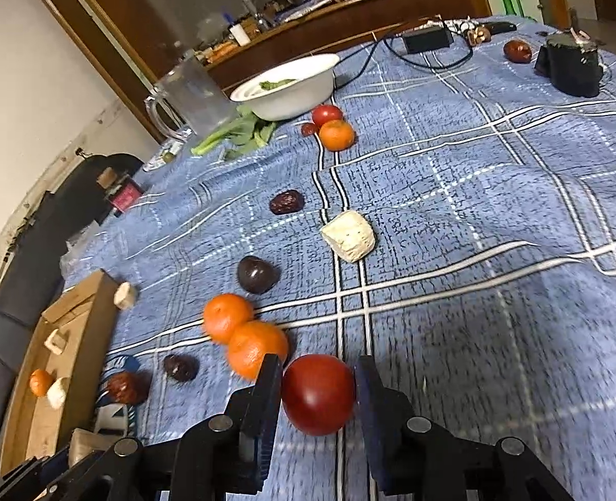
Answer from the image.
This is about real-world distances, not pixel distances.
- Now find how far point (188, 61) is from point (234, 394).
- About 49.4 cm.
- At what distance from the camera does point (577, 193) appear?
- About 13.2 cm.
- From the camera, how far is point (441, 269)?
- About 16.1 cm.
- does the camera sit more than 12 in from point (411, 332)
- Nope.
